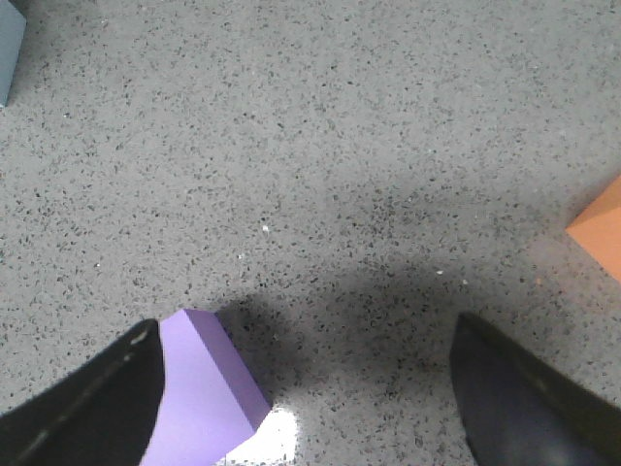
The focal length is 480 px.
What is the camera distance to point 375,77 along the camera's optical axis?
28.9 cm

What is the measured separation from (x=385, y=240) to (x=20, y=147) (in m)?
0.220

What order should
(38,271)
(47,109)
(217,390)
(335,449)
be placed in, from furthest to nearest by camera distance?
(47,109)
(38,271)
(335,449)
(217,390)

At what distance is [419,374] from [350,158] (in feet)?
0.407

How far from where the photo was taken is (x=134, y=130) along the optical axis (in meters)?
0.285

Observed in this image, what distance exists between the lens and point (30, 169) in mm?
280

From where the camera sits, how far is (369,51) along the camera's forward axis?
293 mm

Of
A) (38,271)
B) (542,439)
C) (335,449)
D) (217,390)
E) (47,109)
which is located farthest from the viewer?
(47,109)

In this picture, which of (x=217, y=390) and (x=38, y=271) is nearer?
(x=217, y=390)

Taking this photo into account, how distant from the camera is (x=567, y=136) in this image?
0.914 feet

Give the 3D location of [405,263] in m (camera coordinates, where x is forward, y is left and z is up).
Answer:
(0.264, -0.054, -0.023)

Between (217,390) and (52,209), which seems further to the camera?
(52,209)

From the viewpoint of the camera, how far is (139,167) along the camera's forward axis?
279mm

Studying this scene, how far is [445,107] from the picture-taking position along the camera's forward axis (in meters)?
0.284

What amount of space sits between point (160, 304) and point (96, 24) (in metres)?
0.180

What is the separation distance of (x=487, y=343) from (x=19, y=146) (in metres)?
0.286

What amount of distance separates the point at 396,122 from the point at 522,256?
0.103 m

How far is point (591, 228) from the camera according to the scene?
246 millimetres

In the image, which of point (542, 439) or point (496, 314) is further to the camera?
point (496, 314)

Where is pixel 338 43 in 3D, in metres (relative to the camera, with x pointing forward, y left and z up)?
(0.295, -0.019, 0.110)

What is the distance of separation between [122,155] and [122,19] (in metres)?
0.090

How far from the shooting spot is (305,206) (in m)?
0.272

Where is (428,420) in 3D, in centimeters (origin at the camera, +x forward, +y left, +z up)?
(24.5, -6.2, -10.1)
